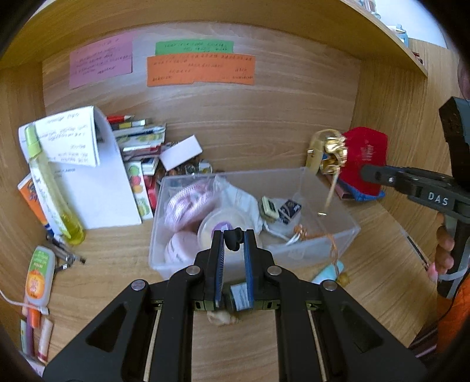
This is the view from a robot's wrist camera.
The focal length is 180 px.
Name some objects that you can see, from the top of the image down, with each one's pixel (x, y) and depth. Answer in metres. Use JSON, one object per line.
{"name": "orange paper note", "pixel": [182, 68], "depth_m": 0.265}
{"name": "red fabric pouch", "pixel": [364, 145], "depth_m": 0.153}
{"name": "gold hair clip", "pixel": [327, 152], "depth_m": 0.165}
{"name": "clear plastic bin", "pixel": [300, 185], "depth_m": 0.334}
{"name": "white notepad", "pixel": [98, 190], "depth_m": 0.224}
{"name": "round plastic container", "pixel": [221, 219], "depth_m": 0.204}

